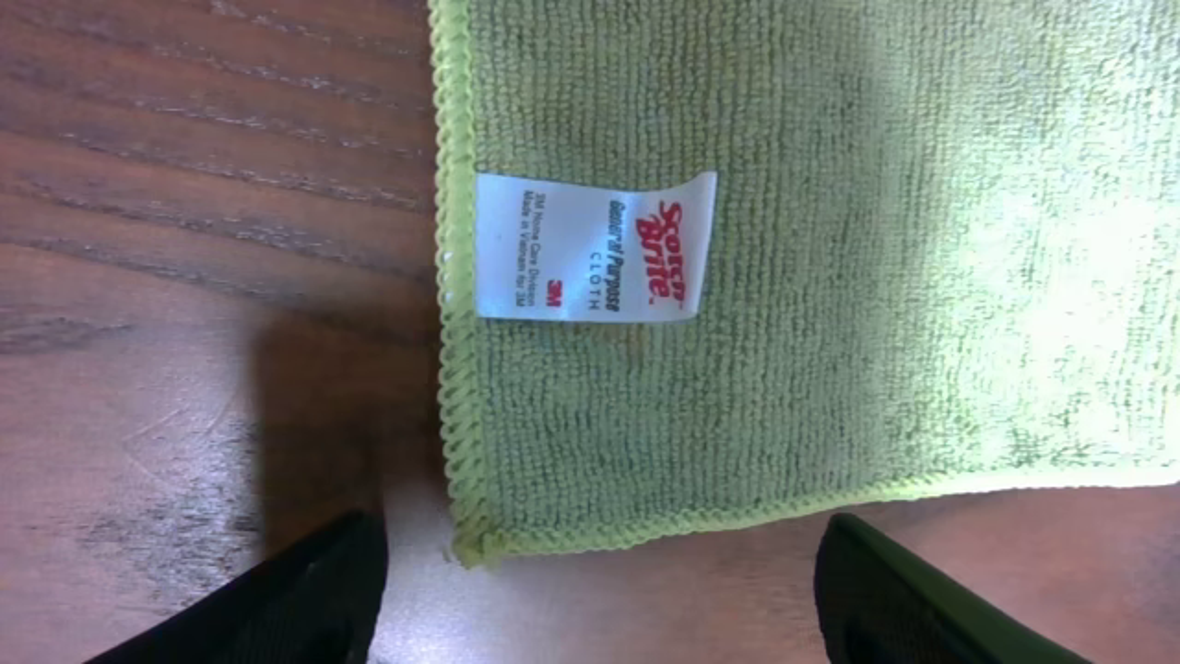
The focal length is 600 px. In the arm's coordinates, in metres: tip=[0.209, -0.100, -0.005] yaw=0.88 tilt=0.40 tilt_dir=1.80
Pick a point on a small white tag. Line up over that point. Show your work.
Small white tag: at (592, 251)
Spot straight below the gripper: (589, 544)
Offset right in the image ≈ 0.001 m
Offset up in the image ≈ 0.046 m
Image right, in the arm's axes = (cos(yaw), sin(yaw)) = (cos(0.88), sin(0.88)) = (0.637, 0.771)
Image up, in the arm's axes = (-sin(yaw), cos(yaw)) = (-0.771, 0.637)
Move = offset right × image right + offset up × image up = 0.001 × (0.637, 0.771) + 0.046 × (-0.771, 0.637) = (-0.035, 0.030) m
New position = tip + move = (0.209, -0.100) + (-0.035, 0.030) = (0.174, -0.070) m
Length of the move = √((-0.035)² + 0.030²) = 0.046 m
Lined up before the move (within 0.02 m)? 0.046 ≥ 0.02, so no
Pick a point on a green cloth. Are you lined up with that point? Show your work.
Green cloth: at (928, 349)
Spot straight below the gripper: (589, 544)
Offset right in the image ≈ 0.065 m
Offset up in the image ≈ 0.029 m
Image right, in the arm's axes = (cos(yaw), sin(yaw)) = (cos(0.88), sin(0.88)) = (0.637, 0.771)
Image up, in the arm's axes = (-sin(yaw), cos(yaw)) = (-0.771, 0.637)
Move = offset right × image right + offset up × image up = 0.065 × (0.637, 0.771) + 0.029 × (-0.771, 0.637) = (0.019, 0.069) m
New position = tip + move = (0.209, -0.100) + (0.019, 0.069) = (0.228, -0.031) m
Length of the move = √(0.019² + 0.069²) = 0.072 m
Lined up (within 0.02 m)? 0.072 ≥ 0.02, so no
